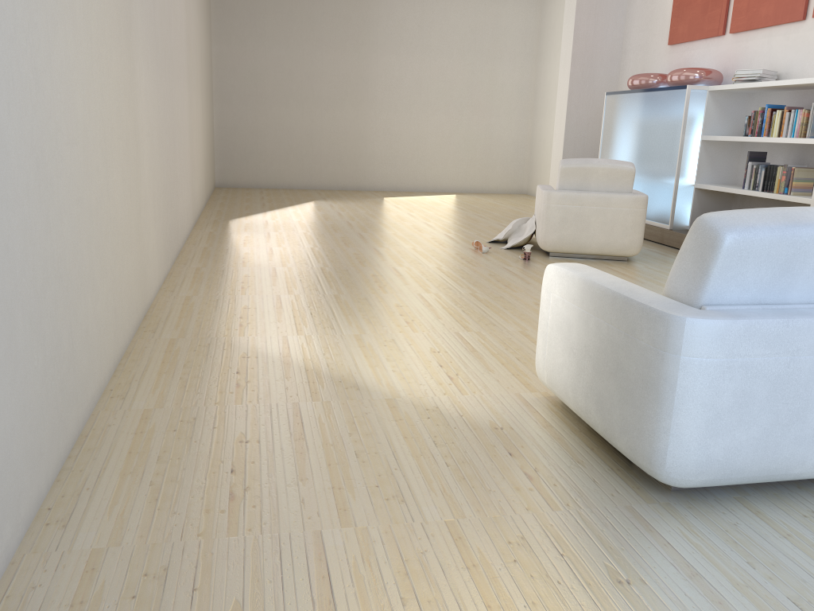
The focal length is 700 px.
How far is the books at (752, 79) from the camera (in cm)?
650.7
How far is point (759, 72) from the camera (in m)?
6.482
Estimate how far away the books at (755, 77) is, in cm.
650.9
